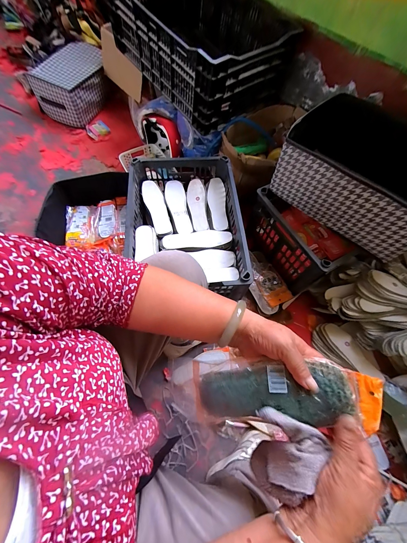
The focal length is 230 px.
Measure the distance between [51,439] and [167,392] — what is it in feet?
2.004

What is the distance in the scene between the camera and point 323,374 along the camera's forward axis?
0.278 m

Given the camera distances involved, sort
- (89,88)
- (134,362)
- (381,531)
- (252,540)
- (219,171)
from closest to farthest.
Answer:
(252,540)
(134,362)
(381,531)
(219,171)
(89,88)

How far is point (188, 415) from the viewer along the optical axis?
700 mm

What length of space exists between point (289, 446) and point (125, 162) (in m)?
1.223

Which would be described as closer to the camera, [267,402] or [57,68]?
[267,402]

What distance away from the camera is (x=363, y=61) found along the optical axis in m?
0.713

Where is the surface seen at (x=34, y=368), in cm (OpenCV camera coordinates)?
(-14.4, 8.3, 19.5)

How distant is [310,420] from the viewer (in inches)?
10.70

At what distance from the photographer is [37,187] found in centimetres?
111.5

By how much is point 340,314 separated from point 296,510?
2.024 ft

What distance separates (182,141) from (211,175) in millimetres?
248

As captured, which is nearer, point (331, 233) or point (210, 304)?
point (210, 304)

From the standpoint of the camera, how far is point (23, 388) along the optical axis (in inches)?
7.13

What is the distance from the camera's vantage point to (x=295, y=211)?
3.044ft

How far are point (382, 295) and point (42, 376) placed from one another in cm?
84.7

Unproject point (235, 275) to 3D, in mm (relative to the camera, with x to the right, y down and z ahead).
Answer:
(97, 11, 696)

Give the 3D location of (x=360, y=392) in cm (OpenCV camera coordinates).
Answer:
(18.3, 14.2, 26.6)

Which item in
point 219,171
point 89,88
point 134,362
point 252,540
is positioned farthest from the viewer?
point 89,88

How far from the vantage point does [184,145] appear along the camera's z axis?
0.975 m

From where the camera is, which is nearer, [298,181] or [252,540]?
[252,540]

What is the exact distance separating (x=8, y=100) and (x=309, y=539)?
7.888ft

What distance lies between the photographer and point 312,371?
28.3cm
